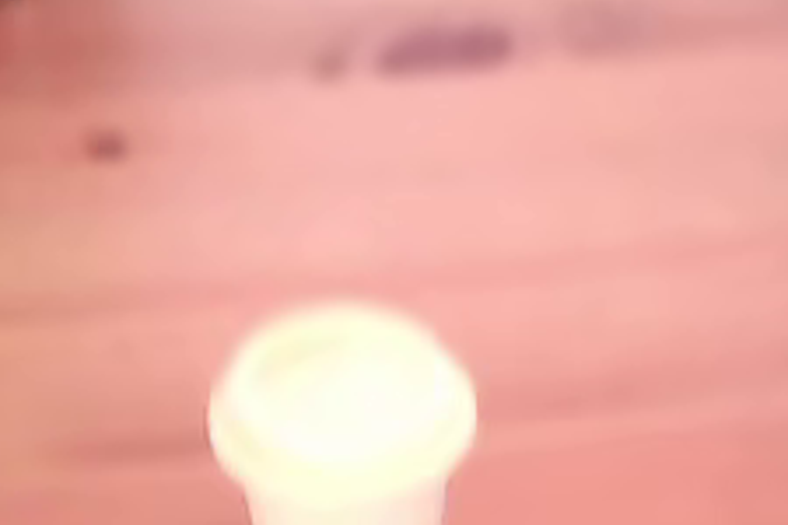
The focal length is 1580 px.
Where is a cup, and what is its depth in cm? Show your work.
Pixel: (337, 407)
Edge pixels: (211, 443), (441, 504)
Span in pixels = √((441 - 211)² + (504 - 443)²) = 238 px
True span ≈ 3.2 cm
Depth = focal length × true span / span in pixels = 1580 × 3.2 / 238 = 21.2 cm
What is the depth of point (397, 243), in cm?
33.3
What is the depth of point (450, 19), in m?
0.422
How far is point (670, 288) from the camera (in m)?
0.318
